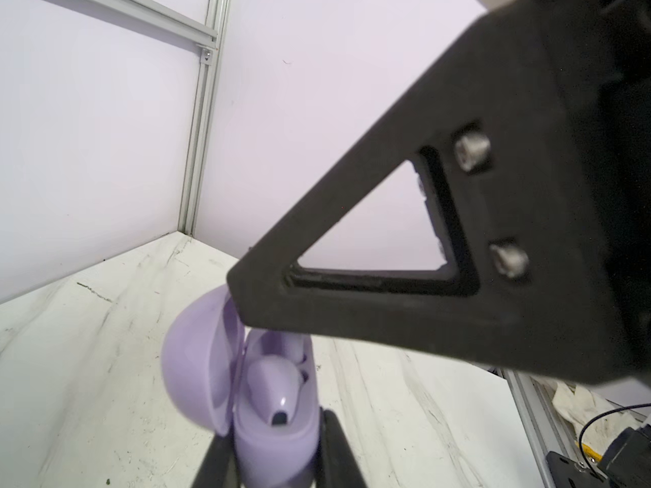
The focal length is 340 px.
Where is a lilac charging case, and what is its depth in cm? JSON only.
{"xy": [210, 350], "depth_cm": 7.8}
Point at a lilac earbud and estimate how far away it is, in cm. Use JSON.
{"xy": [274, 378], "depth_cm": 7.8}
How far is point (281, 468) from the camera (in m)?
0.073
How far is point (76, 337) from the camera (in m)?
0.439
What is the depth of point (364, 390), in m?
0.487
